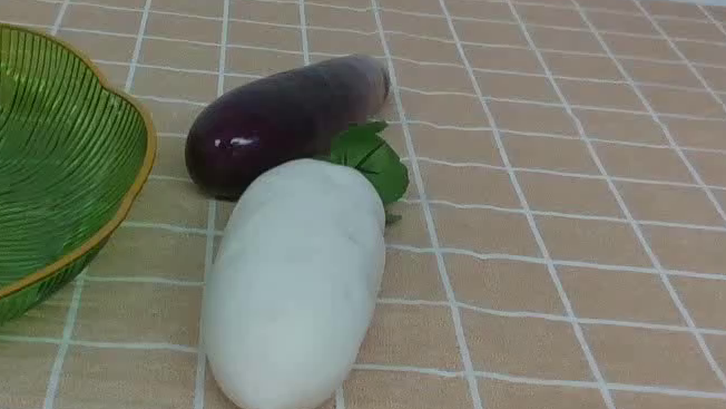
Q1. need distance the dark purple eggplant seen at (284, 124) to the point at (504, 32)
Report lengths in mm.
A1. 273 millimeters.

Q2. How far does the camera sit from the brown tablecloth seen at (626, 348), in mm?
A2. 403 millimeters.

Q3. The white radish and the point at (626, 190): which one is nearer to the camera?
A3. The white radish.

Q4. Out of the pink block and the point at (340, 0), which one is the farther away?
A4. Not visible.

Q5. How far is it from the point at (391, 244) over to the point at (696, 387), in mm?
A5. 130 millimeters.

